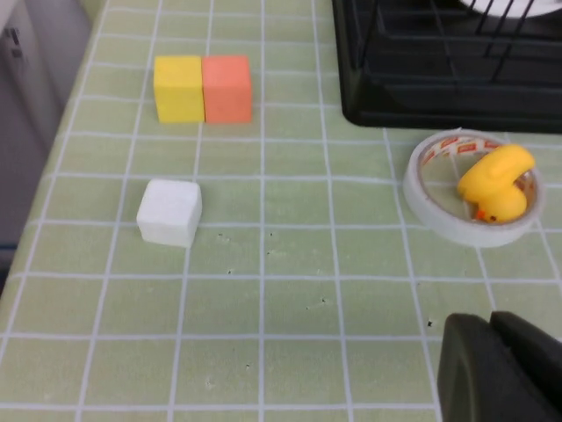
How far away does the yellow duck at column 495, row 183 sit from the point where this was shot?
1) 0.082 m
2) 0.173 m
3) 0.365 m
3) 0.365 m
Distance of pixel column 367, row 364 from the lens?
1) 0.670 m
2) 0.316 m
2) 0.316 m
Give the depth of the tape roll at column 429, row 211 relative to the camera.
1) 0.189 m
2) 0.372 m
2) 0.372 m
Compute the depth of pixel column 371, row 322 in camera coordinates.
1) 0.333 m
2) 0.159 m
1) 0.333 m
Which is the far one, pixel column 23, row 129 or pixel column 377, row 164?
1) pixel column 23, row 129
2) pixel column 377, row 164
1) pixel column 23, row 129
I need to know: is pixel column 272, row 148 over 0.57 m from the camera?
1) Yes
2) No
2) No
Let me know the depth of pixel column 168, row 46.
1) 0.502 m
2) 0.800 m
1) 0.502 m
Quick one: depth of pixel column 457, row 140?
1) 0.903 m
2) 0.416 m
2) 0.416 m
